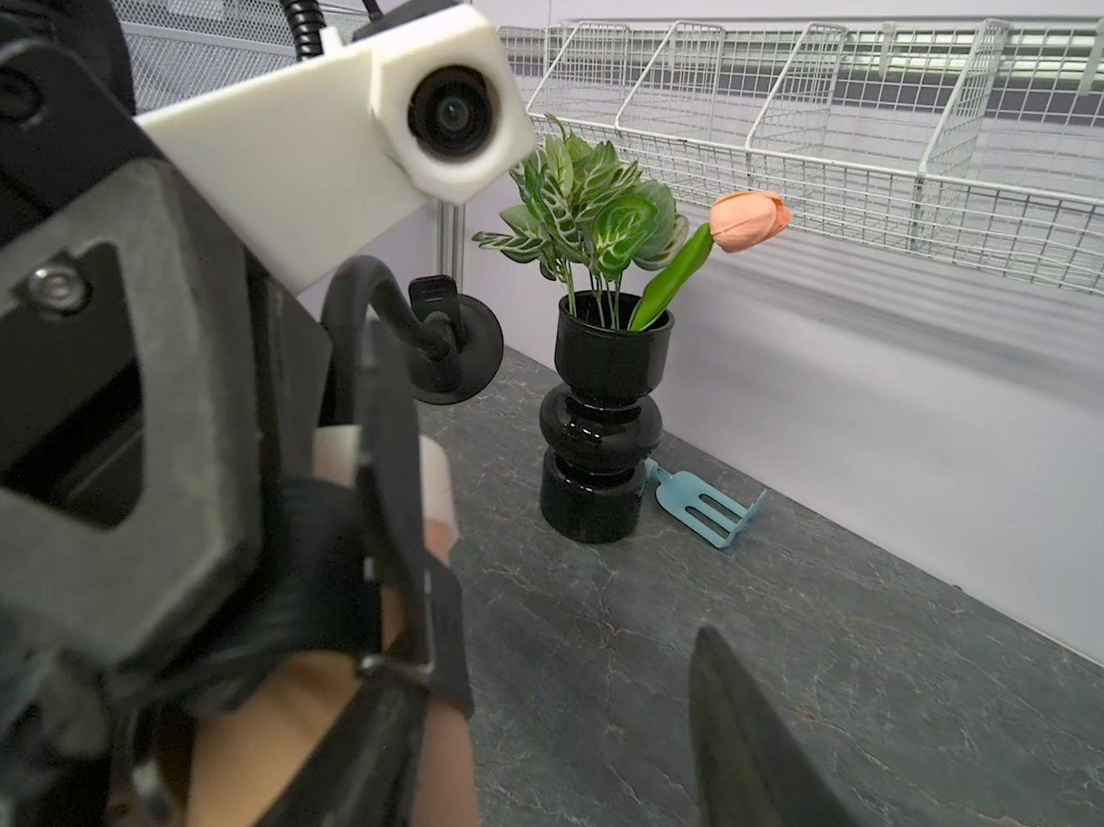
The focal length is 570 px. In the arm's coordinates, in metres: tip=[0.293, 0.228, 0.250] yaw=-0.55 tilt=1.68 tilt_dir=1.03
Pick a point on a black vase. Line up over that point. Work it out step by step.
Black vase: at (601, 413)
Spot straight below the gripper: below the picture
Offset right in the picture ≈ 0.048 m
Offset up in the picture ≈ 0.339 m
Picture right, in the arm's axes = (cos(yaw), sin(yaw)) = (cos(-0.55), sin(-0.55)) = (0.853, -0.523)
Picture up, in the arm's axes = (-sin(yaw), cos(yaw)) = (0.523, 0.853)
Move = offset right × picture right + offset up × picture up = 0.048 × (0.853, -0.523) + 0.339 × (0.523, 0.853) = (0.218, 0.264) m
New position = tip + move = (0.293, 0.228) + (0.218, 0.264) = (0.511, 0.492) m
Length of the move = √(0.218² + 0.264²) = 0.342 m
Lined up before the move (within 0.02 m)? 0.342 ≥ 0.02, so no
